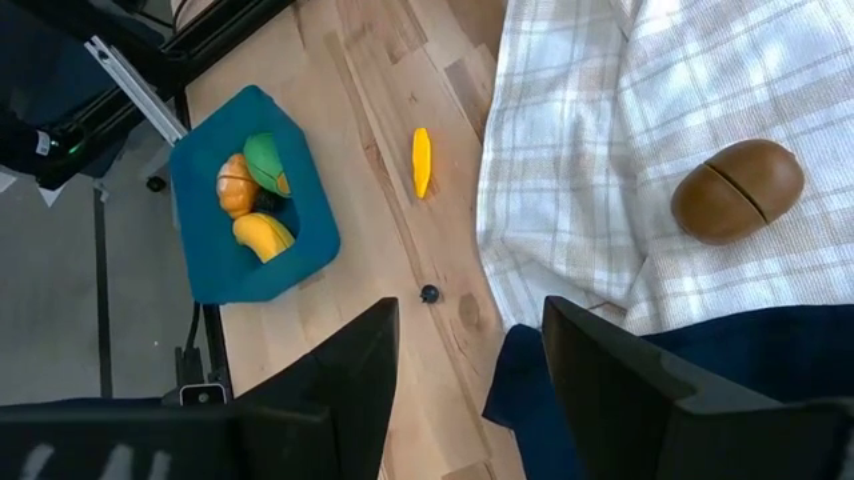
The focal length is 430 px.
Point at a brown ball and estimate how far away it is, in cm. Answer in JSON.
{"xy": [737, 192], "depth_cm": 23.4}
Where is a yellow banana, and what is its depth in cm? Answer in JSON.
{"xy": [262, 234], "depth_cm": 40.4}
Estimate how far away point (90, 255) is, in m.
2.04
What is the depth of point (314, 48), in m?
0.49
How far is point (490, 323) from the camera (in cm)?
33.1
